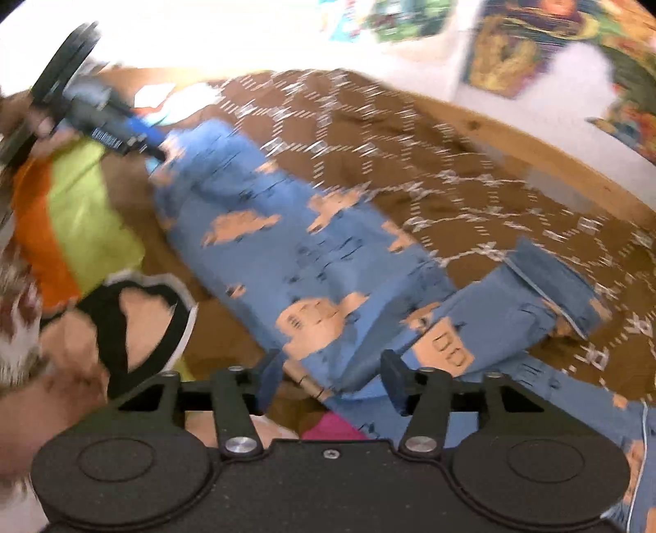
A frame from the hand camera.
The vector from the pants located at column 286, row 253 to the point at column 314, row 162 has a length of 20.3 centimeters.
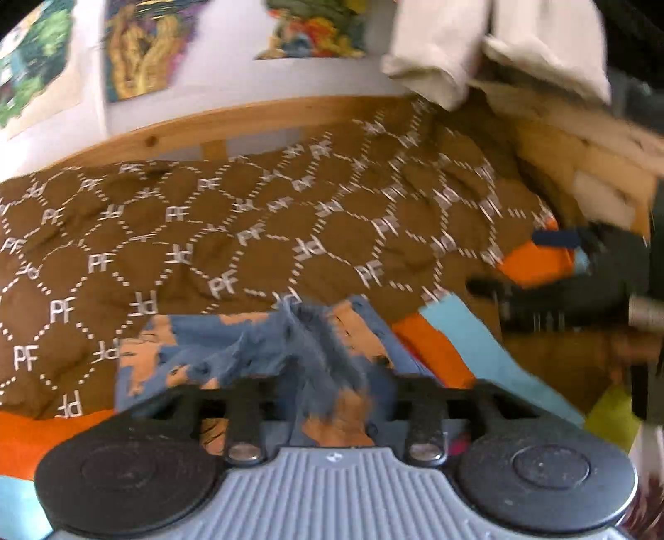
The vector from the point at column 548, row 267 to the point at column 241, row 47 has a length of 61.1 centimeters.
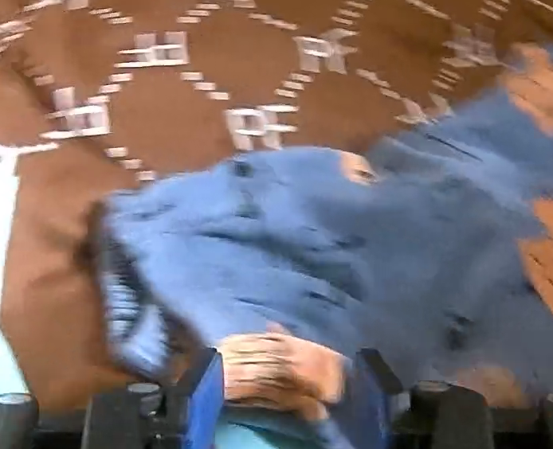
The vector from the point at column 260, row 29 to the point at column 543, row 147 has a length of 20.8 centimeters.
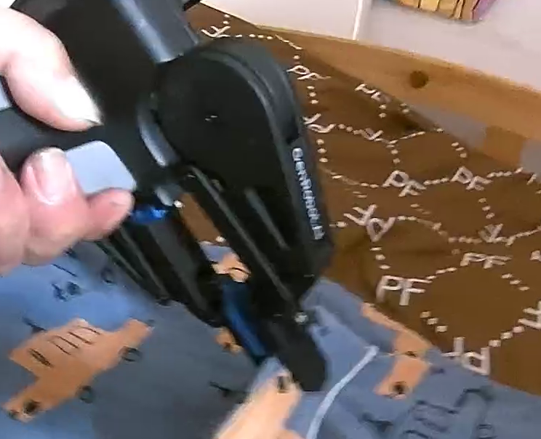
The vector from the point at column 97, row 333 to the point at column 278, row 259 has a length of 13.1 centimeters.
